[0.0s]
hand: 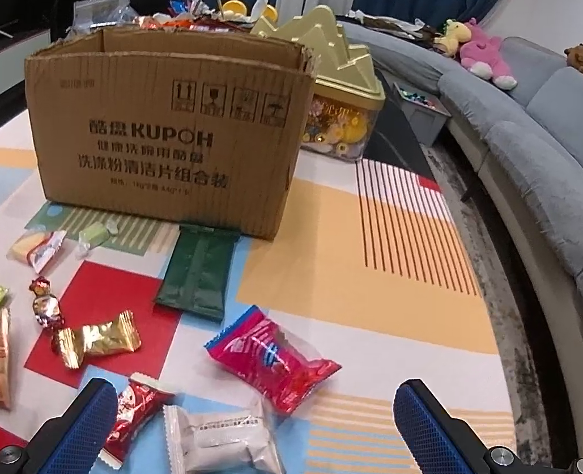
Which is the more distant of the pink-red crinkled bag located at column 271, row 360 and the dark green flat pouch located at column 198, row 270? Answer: dark green flat pouch
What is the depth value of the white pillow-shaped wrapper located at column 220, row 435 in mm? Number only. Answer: 157
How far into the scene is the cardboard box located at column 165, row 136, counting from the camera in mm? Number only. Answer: 238
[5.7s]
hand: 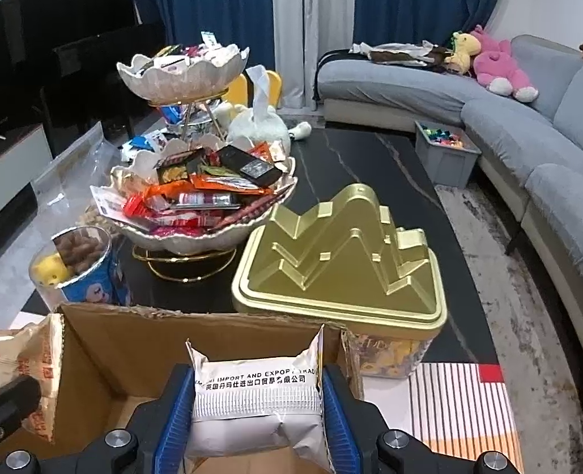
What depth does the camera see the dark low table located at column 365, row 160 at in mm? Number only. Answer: 788
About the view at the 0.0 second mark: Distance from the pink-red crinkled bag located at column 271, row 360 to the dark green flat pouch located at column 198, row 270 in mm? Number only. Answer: 101
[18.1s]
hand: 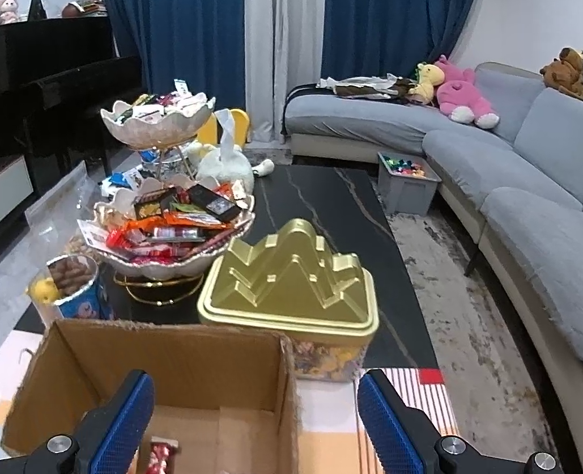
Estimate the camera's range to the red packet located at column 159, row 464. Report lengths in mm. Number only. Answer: 284
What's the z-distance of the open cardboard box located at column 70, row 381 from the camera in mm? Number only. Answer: 291
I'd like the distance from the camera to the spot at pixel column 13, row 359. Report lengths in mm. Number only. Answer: 385
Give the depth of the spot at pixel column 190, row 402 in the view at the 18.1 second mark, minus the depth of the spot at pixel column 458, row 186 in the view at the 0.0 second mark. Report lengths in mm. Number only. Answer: -1091
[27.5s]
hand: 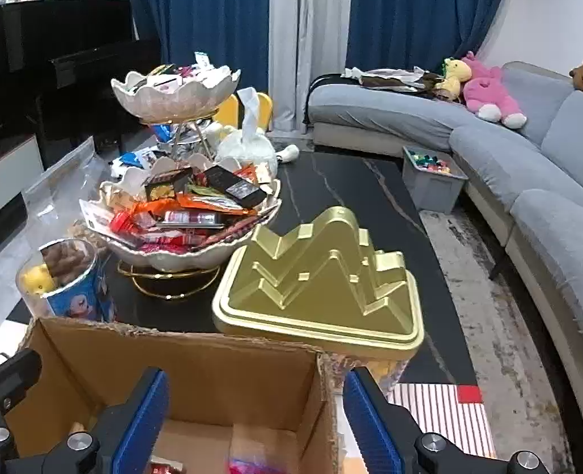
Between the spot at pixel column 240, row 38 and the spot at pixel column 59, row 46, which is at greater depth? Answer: spot at pixel column 240, row 38
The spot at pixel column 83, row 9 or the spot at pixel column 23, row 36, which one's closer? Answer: spot at pixel column 23, row 36
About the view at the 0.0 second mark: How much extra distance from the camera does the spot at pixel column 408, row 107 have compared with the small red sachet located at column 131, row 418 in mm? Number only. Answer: 1413
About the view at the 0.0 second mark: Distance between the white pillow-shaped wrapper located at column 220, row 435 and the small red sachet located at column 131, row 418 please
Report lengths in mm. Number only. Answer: 51
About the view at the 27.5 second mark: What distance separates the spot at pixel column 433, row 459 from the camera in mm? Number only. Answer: 67
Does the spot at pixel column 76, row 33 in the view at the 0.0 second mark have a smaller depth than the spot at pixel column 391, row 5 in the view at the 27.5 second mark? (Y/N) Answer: Y.
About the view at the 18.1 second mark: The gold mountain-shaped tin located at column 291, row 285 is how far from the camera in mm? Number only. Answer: 368
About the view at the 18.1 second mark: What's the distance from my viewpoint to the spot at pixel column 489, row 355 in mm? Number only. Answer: 953
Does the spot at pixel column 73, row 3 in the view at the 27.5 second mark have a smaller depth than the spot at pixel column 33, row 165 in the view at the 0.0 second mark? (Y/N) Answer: N.
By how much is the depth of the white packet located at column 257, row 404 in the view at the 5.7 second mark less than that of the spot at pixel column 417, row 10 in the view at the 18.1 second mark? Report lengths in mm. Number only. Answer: 1981
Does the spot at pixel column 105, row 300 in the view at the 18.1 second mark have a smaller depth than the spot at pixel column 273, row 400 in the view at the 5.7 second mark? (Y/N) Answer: N.
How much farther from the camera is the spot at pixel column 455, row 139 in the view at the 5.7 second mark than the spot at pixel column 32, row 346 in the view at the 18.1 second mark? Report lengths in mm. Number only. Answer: 1134
